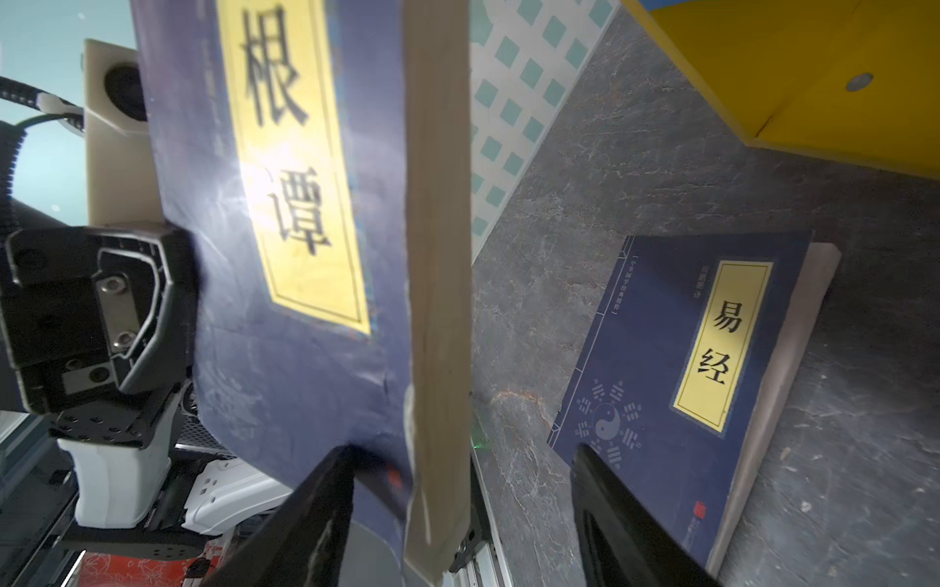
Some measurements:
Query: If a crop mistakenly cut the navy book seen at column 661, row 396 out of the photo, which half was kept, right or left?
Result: left
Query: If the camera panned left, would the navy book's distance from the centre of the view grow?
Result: yes
